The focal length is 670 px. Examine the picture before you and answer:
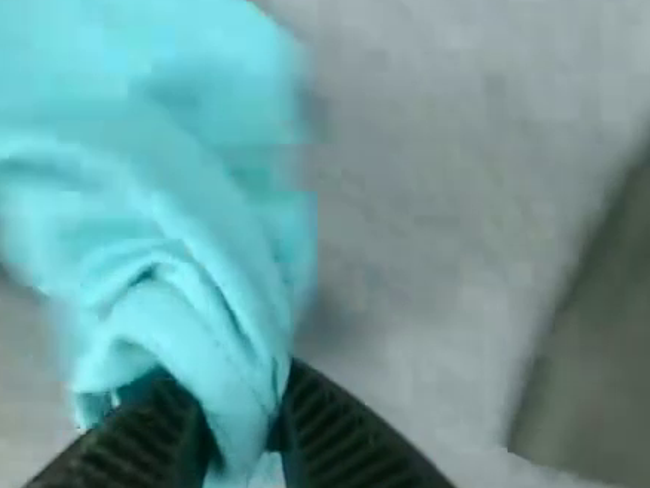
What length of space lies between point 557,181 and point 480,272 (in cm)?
4.0

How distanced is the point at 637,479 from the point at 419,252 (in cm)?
10.9

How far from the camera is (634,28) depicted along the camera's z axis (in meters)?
0.229

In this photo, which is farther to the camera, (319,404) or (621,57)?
(621,57)

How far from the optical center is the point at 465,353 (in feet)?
0.805

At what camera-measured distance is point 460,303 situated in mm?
242

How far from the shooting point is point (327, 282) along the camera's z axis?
23.9 centimetres

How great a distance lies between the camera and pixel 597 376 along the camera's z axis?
0.751 ft

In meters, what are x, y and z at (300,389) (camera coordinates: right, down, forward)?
(-0.005, 0.027, 0.126)

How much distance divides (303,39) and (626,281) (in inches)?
5.21

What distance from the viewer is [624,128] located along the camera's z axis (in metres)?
0.234

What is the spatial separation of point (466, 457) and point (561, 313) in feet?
0.215

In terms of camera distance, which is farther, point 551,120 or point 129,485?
point 551,120

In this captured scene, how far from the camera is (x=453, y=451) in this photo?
253 mm

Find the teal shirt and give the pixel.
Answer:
(117, 125)

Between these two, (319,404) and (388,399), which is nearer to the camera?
(319,404)

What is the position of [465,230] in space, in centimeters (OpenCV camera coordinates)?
(4.8, -0.4, 23.8)

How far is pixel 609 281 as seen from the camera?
229mm
